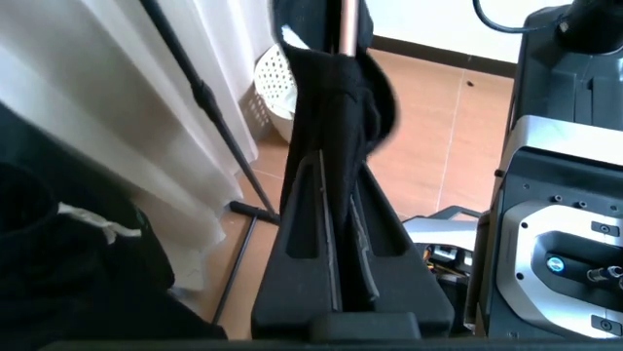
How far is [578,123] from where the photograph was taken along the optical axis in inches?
16.40

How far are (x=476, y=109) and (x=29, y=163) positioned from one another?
161.4 cm

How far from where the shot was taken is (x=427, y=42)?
154.6cm

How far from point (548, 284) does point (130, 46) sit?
28.48 inches

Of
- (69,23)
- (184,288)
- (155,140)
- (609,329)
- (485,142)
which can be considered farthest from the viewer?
(485,142)

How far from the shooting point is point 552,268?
37.1 cm

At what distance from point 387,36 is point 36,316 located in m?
1.671

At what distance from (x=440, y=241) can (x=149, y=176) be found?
2.824 feet

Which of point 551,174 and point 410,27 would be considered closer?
point 551,174

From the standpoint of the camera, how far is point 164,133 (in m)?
0.764

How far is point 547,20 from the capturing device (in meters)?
0.487

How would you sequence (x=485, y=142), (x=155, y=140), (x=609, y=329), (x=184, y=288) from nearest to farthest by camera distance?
(x=609, y=329), (x=155, y=140), (x=184, y=288), (x=485, y=142)

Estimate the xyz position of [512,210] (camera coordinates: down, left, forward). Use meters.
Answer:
(0.044, -0.262, 0.403)

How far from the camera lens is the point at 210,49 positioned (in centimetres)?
80.4

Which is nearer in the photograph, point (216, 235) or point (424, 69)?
point (216, 235)

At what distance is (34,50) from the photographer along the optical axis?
432mm

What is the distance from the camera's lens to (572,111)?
0.426 m

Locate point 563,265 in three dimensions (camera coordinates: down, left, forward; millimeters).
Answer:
(107, -304, 372)

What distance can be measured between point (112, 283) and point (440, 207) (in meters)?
1.224

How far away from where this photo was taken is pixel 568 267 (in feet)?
1.223

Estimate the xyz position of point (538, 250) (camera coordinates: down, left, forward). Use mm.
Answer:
(89, -275, 374)

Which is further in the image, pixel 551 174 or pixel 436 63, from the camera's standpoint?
pixel 436 63

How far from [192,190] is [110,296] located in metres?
0.716
